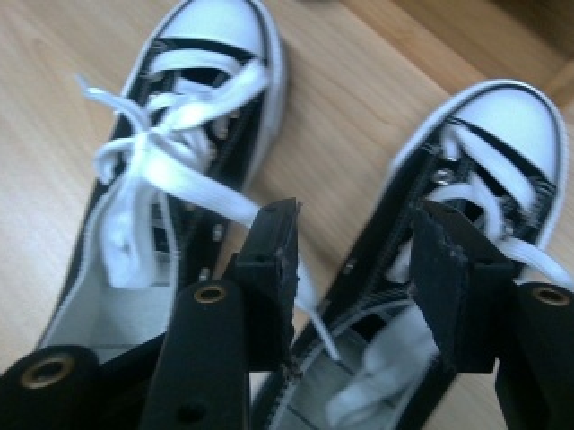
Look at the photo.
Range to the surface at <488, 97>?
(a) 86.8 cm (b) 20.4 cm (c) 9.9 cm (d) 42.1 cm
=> (b)
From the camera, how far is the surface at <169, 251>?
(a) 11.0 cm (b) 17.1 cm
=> (b)
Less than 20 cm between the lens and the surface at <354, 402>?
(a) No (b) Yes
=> (b)
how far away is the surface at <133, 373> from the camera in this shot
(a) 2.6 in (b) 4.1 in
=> (a)
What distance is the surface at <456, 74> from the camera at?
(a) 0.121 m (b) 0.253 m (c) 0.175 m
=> (b)
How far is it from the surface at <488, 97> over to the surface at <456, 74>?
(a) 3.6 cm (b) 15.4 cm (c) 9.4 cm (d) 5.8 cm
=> (d)
